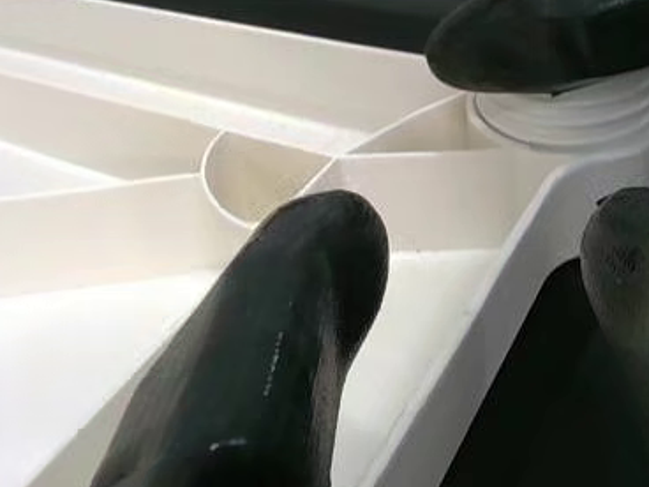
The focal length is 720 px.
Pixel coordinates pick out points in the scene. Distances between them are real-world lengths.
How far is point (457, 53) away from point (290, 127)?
0.302ft

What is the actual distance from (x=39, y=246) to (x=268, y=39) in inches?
3.59

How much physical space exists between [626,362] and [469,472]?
0.070m

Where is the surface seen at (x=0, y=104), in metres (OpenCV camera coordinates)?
(-0.117, -0.051, 0.275)

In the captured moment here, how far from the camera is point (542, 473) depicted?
143mm

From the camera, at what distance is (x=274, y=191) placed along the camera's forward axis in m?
0.198

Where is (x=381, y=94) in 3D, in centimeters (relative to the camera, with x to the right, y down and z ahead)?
(1.8, -4.5, 21.3)

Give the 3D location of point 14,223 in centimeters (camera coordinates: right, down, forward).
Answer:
(-8.2, -0.6, 20.3)

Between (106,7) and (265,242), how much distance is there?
21.6 cm

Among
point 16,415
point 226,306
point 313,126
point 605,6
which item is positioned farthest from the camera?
point 313,126

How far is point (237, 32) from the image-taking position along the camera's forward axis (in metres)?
0.236

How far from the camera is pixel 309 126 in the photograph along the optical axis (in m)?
0.234

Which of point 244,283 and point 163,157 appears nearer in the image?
point 244,283

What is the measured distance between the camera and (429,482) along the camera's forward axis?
0.138 meters

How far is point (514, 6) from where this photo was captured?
0.446 feet

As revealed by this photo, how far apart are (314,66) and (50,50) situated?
130mm

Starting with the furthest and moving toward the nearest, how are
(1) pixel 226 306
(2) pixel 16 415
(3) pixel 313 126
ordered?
(3) pixel 313 126 > (2) pixel 16 415 > (1) pixel 226 306

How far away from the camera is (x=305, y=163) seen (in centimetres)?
19.0

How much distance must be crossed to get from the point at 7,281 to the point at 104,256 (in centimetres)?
2.9

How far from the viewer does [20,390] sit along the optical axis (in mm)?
184

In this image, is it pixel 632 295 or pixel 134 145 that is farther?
pixel 134 145

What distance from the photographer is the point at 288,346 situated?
0.213 feet
